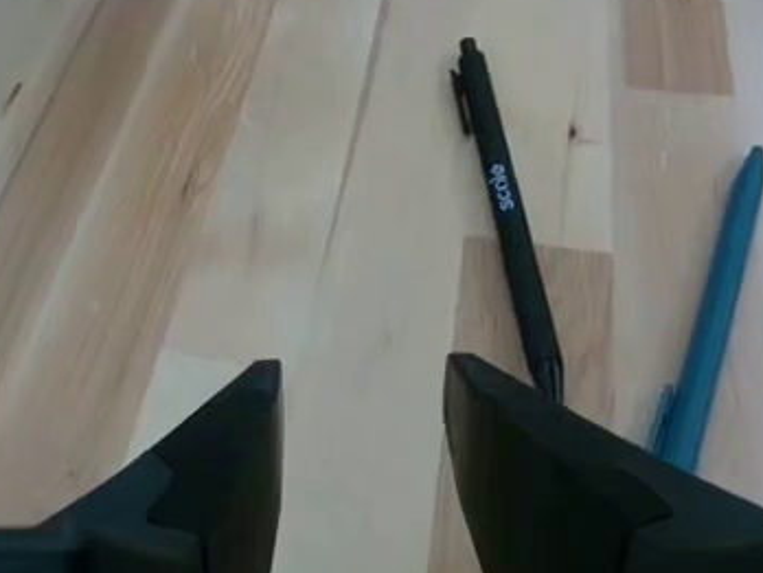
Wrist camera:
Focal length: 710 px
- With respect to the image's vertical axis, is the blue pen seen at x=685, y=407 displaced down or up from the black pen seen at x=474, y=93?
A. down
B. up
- A
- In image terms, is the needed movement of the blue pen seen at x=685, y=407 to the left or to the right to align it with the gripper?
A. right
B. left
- B
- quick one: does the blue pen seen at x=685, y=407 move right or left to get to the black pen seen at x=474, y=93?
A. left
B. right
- A
